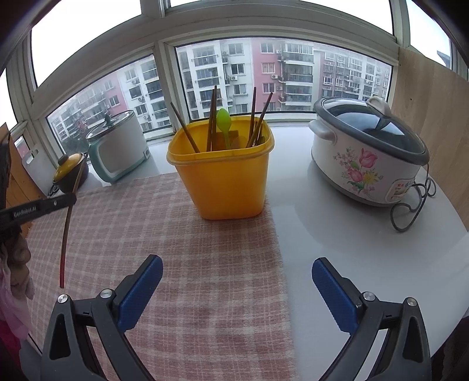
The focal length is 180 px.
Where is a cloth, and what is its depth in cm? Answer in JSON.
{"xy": [215, 319], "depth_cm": 20.1}
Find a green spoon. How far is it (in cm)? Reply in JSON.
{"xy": [223, 119], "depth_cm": 27.0}
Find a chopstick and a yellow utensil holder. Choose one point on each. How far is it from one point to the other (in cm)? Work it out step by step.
Chopstick: at (183, 124), depth ≈ 26.4 cm
Yellow utensil holder: at (225, 183), depth ≈ 24.0 cm
Gap in the image plane ≈ 12.3 cm
Depth gap = 26.4 - 24.0 = 2.4 cm
Straight-line distance = √(gap in the image plane² + depth gap²) = √(12.3² + 2.4²) = 12.5 cm
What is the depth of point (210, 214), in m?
0.301
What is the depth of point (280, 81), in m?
0.489
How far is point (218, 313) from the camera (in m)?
0.207
